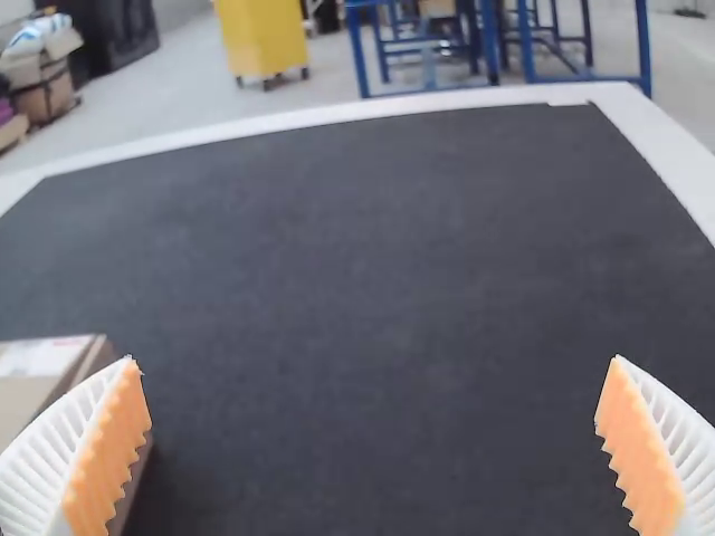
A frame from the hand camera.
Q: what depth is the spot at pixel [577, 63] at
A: Close to 134.2 inches.
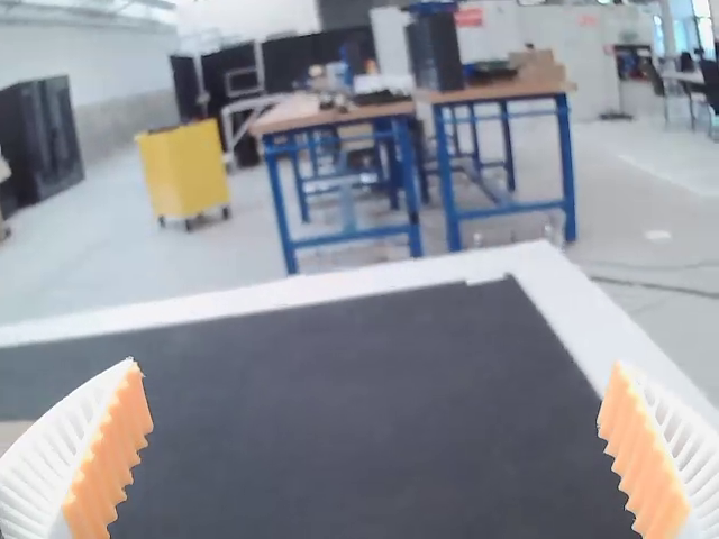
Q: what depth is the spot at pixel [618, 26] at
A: Close to 264.2 inches.
